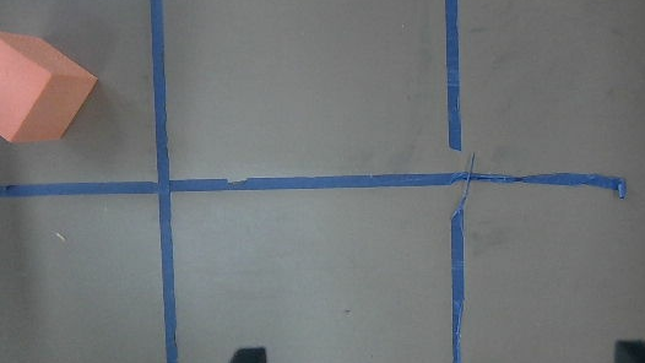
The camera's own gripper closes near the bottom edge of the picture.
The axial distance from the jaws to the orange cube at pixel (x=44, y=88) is 11 inches.
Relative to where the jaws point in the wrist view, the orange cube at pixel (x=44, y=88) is 3 inches up.
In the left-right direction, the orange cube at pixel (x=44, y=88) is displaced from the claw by 11 inches left.
